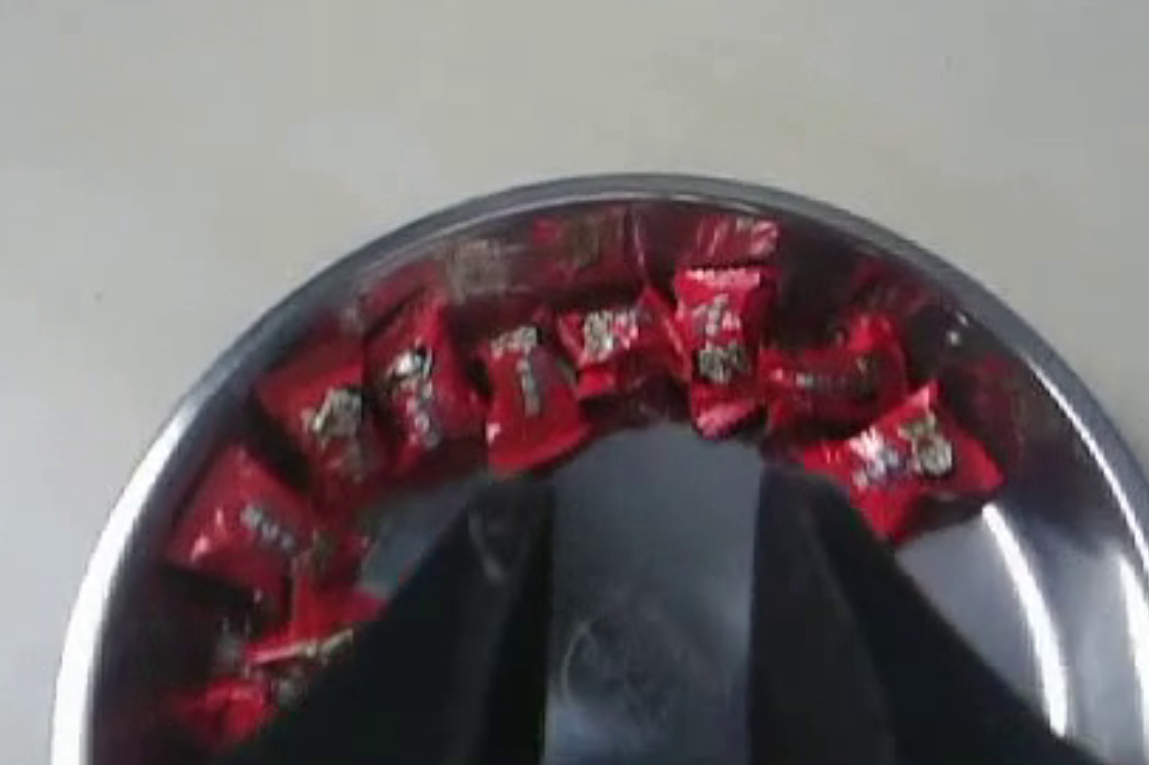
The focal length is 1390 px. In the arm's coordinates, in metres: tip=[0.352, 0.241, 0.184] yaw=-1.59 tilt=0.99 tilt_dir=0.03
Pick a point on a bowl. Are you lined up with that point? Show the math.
Bowl: pixel (1122, 486)
Where the gripper would land, going straight down: below the picture
Offset right in the picture ≈ 0.091 m
Offset up in the picture ≈ 0.086 m
Picture right, in the arm's axes = (cos(yaw), sin(yaw)) = (cos(-1.59), sin(-1.59)) = (-0.019, -1.000)
Picture up, in the arm's axes = (-sin(yaw), cos(yaw)) = (1.000, -0.019)
Move = offset right · picture right + offset up · picture up = 0.091 · (-0.019, -1.000) + 0.086 · (1.000, -0.019) = (0.084, -0.093) m
New position = tip + move = (0.352, 0.241) + (0.084, -0.093) = (0.436, 0.148) m
Distance to move = √(0.084² + (-0.093)²) = 0.125 m
Lined up (within 0.02 m)? 0.125 ≥ 0.02, so no
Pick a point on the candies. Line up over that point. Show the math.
Candies: pixel (611, 357)
Where the gripper would land, going straight down: below the picture
Offset right in the picture ≈ -0.024 m
Offset up in the picture ≈ 0.132 m
Picture right, in the arm's axes = (cos(yaw), sin(yaw)) = (cos(-1.59), sin(-1.59)) = (-0.019, -1.000)
Picture up, in the arm's axes = (-sin(yaw), cos(yaw)) = (1.000, -0.019)
Move = offset right · picture right + offset up · picture up = -0.024 · (-0.019, -1.000) + 0.132 · (1.000, -0.019) = (0.132, 0.021) m
New position = tip + move = (0.352, 0.241) + (0.132, 0.021) = (0.484, 0.262) m
Distance to move = √(0.132² + 0.021²) = 0.134 m
Already lined up (within 0.02 m)? 0.134 ≥ 0.02, so no
